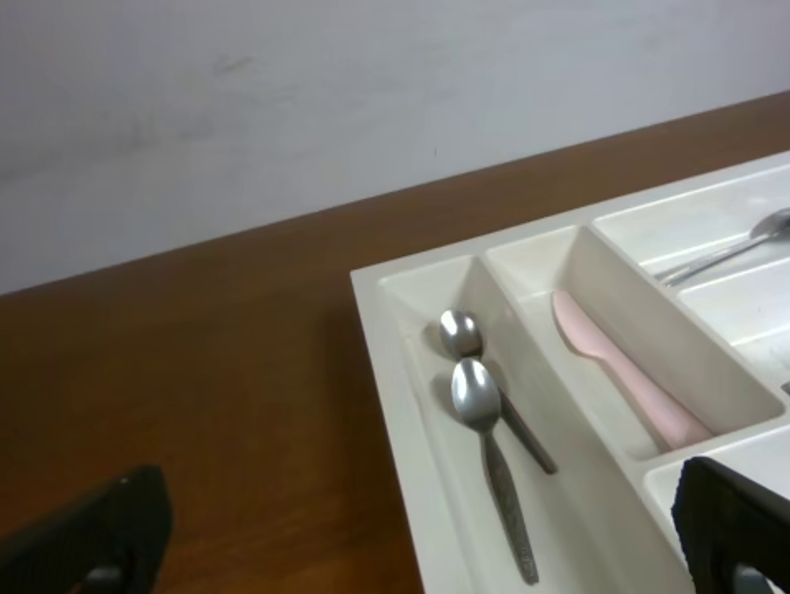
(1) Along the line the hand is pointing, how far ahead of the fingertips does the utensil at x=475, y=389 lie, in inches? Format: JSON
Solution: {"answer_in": 7.5}
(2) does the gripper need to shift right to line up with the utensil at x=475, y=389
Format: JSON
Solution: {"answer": true}
